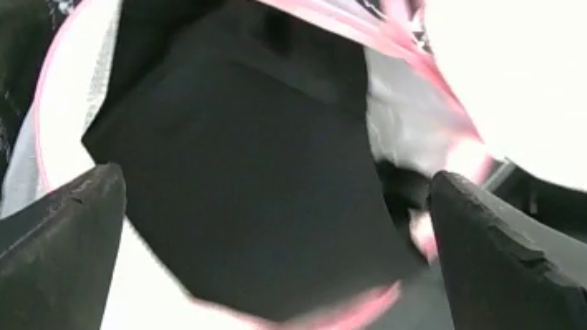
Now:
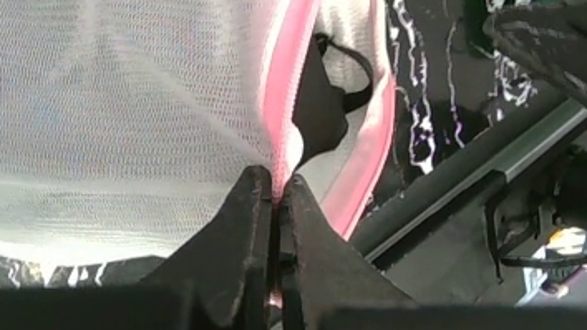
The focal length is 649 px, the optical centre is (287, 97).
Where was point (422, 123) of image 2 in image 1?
hidden
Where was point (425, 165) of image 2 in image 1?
hidden
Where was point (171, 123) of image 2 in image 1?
out of view
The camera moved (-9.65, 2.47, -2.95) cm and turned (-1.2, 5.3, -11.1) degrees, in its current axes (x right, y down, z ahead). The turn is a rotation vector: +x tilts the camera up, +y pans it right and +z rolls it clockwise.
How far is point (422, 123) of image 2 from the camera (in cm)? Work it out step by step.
In image 1: hidden, so can't triangulate
Depth by eye ≈ 41.9 cm
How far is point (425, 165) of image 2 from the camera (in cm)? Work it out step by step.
In image 1: hidden, so can't triangulate
Depth by eye ≈ 42.7 cm
